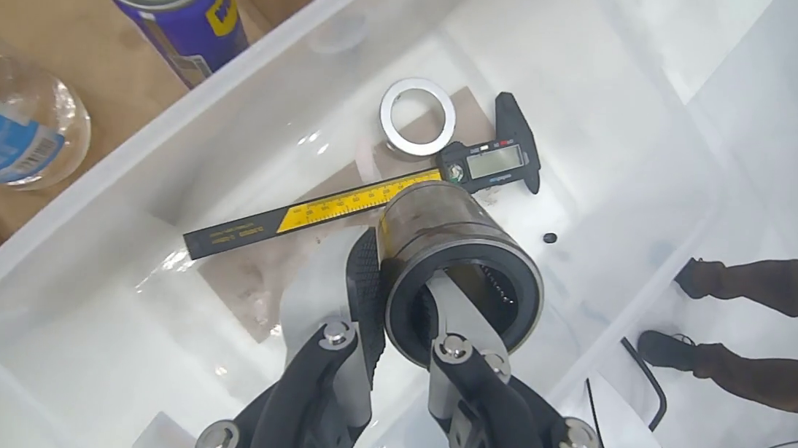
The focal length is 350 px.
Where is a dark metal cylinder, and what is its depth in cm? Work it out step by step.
Pixel: (432, 229)
Edge pixels: (383, 281), (528, 256)
Span in pixels = sqrt((528 - 383)^2 + (281 - 256)^2) = 147 px
Real span: about 4.8 cm
Depth = focal length * real span / span in pixels = 350 * 4.8 / 147 = 11.4 cm
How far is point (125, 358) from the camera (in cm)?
20.4
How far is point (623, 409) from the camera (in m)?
0.725
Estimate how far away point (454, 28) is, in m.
0.237
